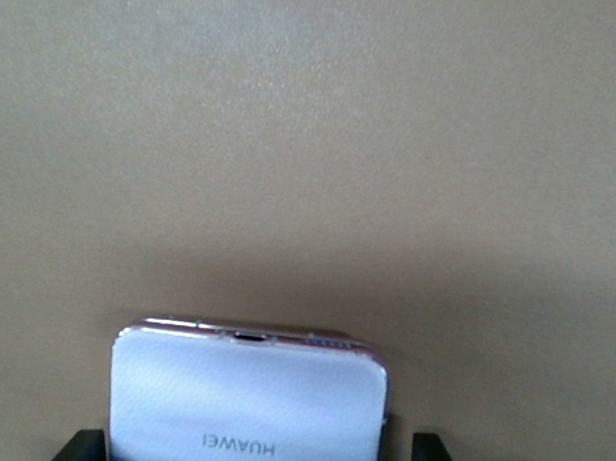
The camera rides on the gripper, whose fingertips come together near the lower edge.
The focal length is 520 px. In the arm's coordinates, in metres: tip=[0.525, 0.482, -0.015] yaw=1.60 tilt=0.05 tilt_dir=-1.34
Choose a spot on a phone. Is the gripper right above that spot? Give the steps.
Phone: pixel (247, 425)
Going straight down, the gripper lands at: (265, 445)
Gap right in the image ≈ -0.001 m
Gap up in the image ≈ 0.019 m
Image right, in the arm's axes = (cos(yaw), sin(yaw)) = (cos(1.60), sin(1.60)) = (-0.029, 1.000)
Image up, in the arm's axes = (-sin(yaw), cos(yaw)) = (-1.000, -0.029)
Move = gap right * image right + gap up * image up = -0.001 * (-0.029, 1.000) + 0.019 * (-1.000, -0.029) = (-0.019, -0.002) m
Goal = tip + move = (0.525, 0.482) + (-0.019, -0.002) = (0.506, 0.480) m
Distance to move = sqrt((-0.019)^2 + (-0.002)^2) = 0.019 m
Lined up (within 0.02 m)? 0.019 < 0.02, so yes
